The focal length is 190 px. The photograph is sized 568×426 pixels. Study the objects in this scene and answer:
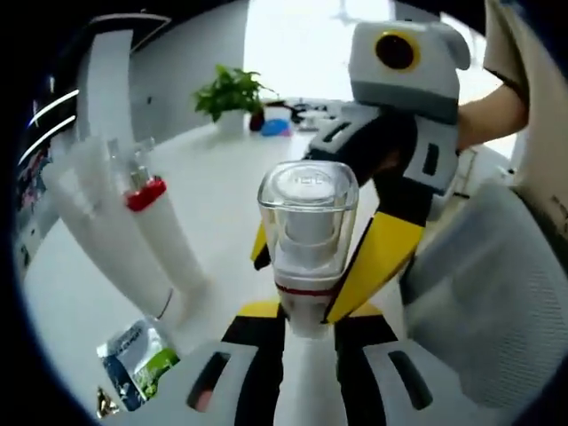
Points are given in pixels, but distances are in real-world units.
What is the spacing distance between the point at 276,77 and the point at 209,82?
33.72 inches

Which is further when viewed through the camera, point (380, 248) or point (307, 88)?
point (307, 88)

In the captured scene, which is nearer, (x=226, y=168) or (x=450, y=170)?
(x=450, y=170)

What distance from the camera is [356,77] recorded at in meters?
0.098

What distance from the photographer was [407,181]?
0.239ft

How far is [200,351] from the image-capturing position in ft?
0.173

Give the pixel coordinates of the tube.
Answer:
(106, 231)

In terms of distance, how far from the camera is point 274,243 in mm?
65

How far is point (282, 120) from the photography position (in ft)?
2.429

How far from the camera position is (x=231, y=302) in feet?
0.576

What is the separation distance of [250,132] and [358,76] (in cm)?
86.0

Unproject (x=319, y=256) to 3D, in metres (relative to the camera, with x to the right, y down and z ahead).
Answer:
(0.006, 0.013, 0.062)

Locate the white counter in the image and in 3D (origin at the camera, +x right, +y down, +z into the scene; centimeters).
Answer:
(217, 191), at (-17.5, -5.6, 36.0)

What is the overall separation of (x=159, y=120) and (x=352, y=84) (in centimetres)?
306.6

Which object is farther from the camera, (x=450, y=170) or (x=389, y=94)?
(x=389, y=94)

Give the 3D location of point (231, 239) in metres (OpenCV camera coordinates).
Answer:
(-0.101, 0.029, 0.252)

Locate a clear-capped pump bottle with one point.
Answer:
[307,252]

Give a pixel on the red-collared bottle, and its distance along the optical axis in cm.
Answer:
(163, 236), 12.6 cm

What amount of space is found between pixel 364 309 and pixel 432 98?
0.128 meters

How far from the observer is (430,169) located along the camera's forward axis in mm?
76

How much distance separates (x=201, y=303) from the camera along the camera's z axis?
16.9 cm

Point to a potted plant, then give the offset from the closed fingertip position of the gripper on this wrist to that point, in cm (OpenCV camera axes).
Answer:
[232,96], offset (-30.1, -57.6, 52.1)
